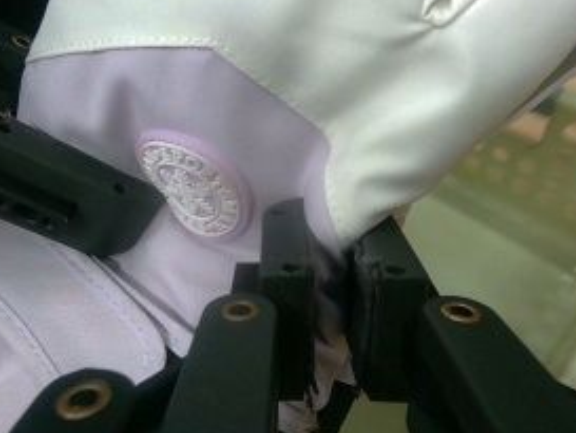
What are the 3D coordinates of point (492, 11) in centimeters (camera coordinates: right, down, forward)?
(3.2, -3.2, 7.2)

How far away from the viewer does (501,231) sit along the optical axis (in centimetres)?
26.6

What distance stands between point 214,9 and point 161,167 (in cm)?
3.4

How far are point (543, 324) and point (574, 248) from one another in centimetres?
4.8

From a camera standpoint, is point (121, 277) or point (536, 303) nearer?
point (121, 277)

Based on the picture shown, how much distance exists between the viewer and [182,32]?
3.34 inches

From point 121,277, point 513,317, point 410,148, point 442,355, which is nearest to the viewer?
point 442,355

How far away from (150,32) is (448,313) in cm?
7.3

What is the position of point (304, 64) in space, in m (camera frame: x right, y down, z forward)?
(0.003, -0.027, 0.083)

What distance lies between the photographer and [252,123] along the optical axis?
90 millimetres

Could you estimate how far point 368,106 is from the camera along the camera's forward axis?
3.36 inches

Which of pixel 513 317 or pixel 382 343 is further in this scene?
pixel 513 317

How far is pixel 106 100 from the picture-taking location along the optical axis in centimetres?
9.3

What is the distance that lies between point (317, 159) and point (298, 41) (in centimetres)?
2.4

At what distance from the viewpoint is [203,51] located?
0.09m

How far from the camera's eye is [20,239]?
0.14 meters

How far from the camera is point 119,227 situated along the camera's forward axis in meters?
0.09

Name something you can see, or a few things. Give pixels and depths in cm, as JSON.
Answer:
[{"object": "round embossed badge", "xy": [193, 189], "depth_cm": 9.7}]
